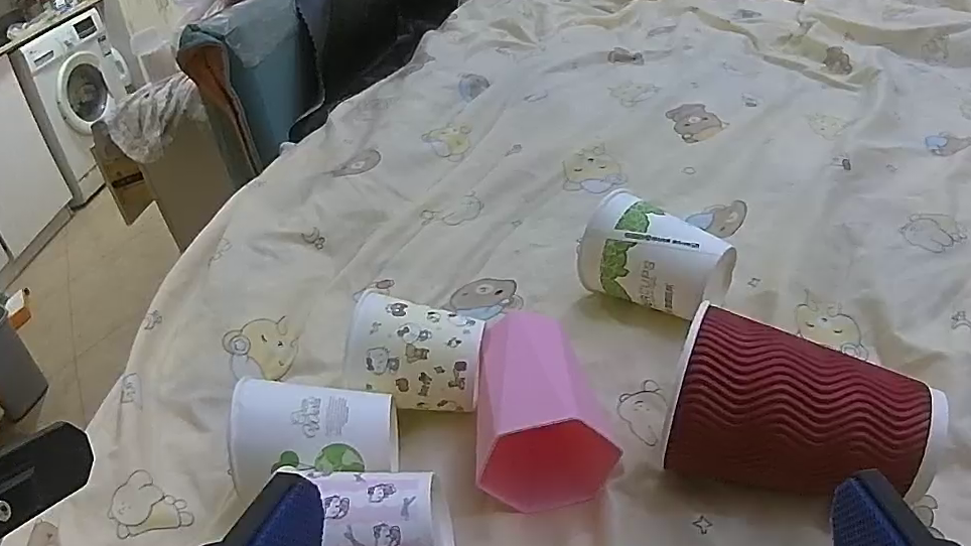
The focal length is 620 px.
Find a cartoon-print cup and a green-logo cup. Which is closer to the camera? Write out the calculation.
Cartoon-print cup: at (416, 353), depth: about 32.4 cm
Green-logo cup: at (658, 257), depth: about 36.9 cm
Depths: 32.4 < 36.9
Closer: cartoon-print cup
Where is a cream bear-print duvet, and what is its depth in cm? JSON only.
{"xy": [905, 136], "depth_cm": 52.0}
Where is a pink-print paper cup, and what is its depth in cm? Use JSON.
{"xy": [381, 544], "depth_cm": 22.4}
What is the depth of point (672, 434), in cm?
26.9
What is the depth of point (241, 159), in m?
0.64
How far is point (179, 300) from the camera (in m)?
0.41
